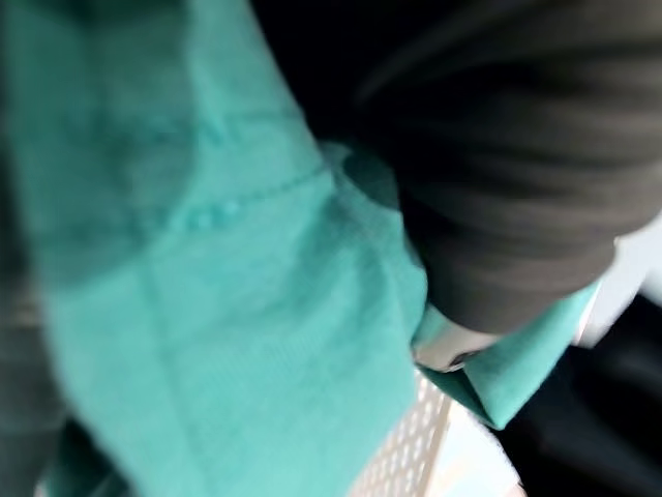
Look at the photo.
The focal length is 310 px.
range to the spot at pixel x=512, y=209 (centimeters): 7.8
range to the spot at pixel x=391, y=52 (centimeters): 6.1
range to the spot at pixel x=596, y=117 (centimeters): 5.9
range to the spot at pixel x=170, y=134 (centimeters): 4.7
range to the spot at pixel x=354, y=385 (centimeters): 7.2
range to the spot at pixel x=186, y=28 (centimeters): 4.7
